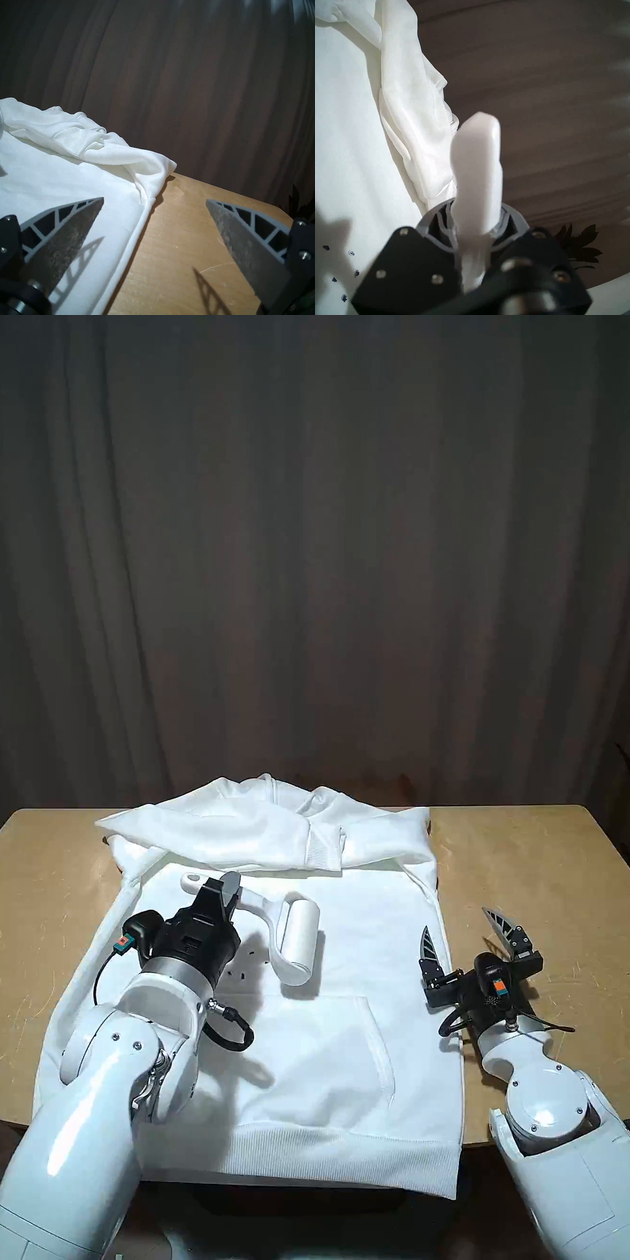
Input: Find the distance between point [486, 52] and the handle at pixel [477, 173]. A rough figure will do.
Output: Around 93 cm.
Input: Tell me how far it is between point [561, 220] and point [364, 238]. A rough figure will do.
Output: Around 149 cm.
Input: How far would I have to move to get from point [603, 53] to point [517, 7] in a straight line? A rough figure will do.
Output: Around 57 cm.
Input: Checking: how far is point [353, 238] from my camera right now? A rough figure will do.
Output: Around 15 cm.
